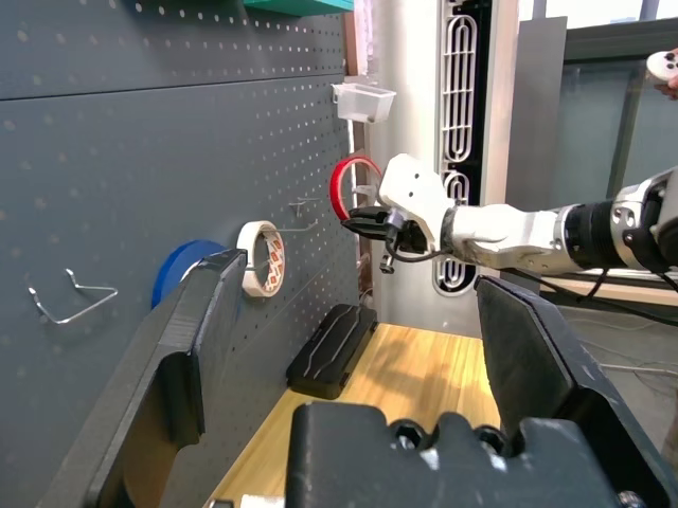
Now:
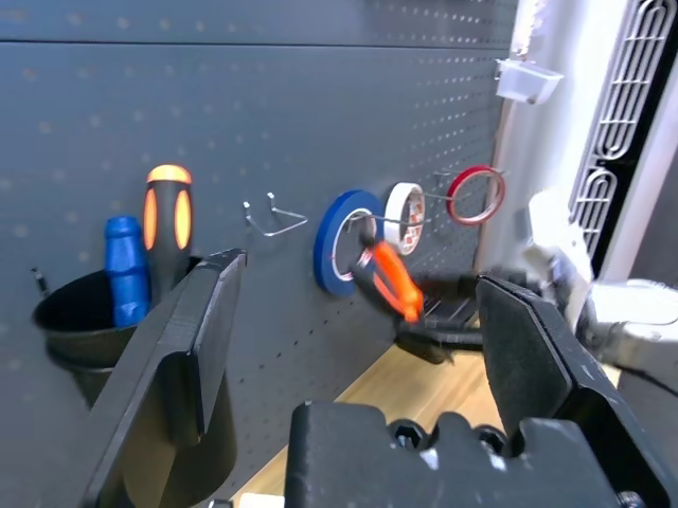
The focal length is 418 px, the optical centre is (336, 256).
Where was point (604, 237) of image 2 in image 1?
hidden
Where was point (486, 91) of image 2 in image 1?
[328, 115]
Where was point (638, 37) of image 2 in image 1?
[453, 52]
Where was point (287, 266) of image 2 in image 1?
[118, 345]
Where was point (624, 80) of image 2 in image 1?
[452, 91]
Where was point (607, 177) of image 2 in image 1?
[460, 178]
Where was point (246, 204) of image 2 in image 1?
[31, 290]
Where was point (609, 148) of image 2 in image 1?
[455, 152]
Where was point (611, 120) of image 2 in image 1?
[451, 126]
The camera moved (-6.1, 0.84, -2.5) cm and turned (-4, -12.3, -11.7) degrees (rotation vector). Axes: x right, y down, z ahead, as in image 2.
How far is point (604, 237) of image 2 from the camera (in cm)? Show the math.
In image 1: hidden, so can't triangulate
Estimated depth ≈ 90.3 cm
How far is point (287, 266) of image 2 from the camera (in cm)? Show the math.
In image 1: (118, 345)
Lens distortion: small
Corrected for the turn = (118, 345) rotated by (4, 12.3, 11.7) degrees = (214, 276)
Shift in x = 214 − 287 = -73 px
Pixels from centre = 214 − 336 = -122 px
Depth = (focal length × move right − pixels from centre × move ahead) / shift = (418 × (-6.1) − (-122) × (-2.5)) / (-73) = (-2549.8 − 305) / (-73) = -2854.8 / (-73) = 39.1 cm
